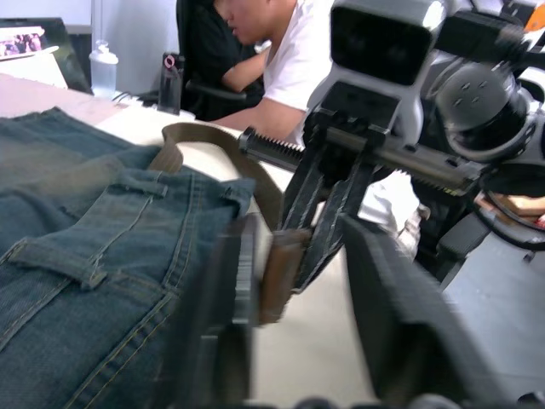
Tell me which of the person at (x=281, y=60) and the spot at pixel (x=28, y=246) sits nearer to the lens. the spot at pixel (x=28, y=246)
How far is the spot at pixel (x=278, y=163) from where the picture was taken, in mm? about 171 mm
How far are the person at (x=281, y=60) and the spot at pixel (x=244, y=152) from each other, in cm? about 69.2 cm
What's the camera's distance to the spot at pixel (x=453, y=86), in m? about 0.258 m
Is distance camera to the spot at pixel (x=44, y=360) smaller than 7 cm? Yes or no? no
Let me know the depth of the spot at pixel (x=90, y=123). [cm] about 48.5 cm
